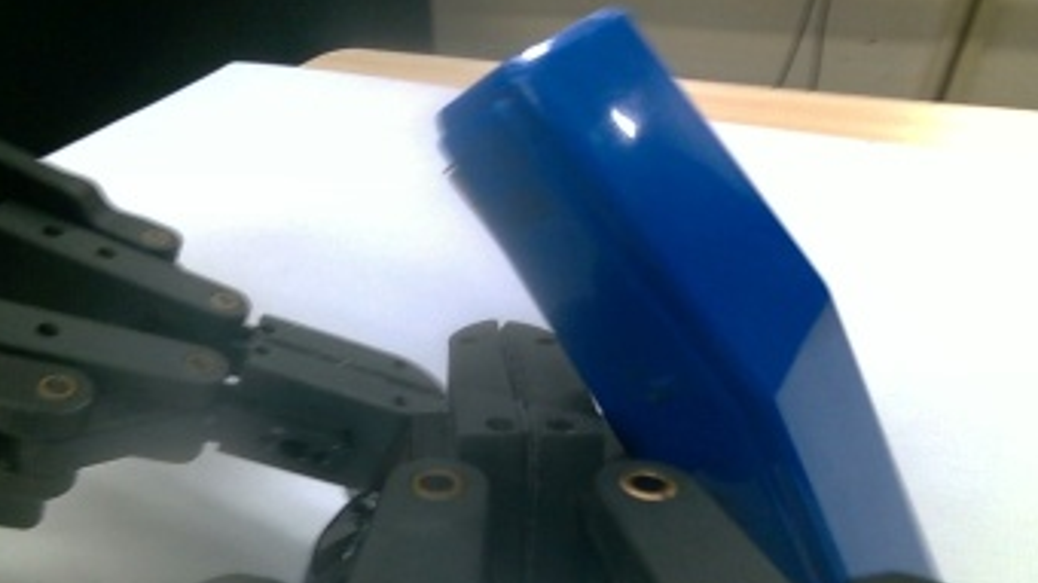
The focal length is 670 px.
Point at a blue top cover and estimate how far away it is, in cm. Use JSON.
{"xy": [673, 282], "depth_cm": 6.5}
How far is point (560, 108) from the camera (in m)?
0.07
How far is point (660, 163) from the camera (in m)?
0.07
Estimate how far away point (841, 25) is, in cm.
115.2
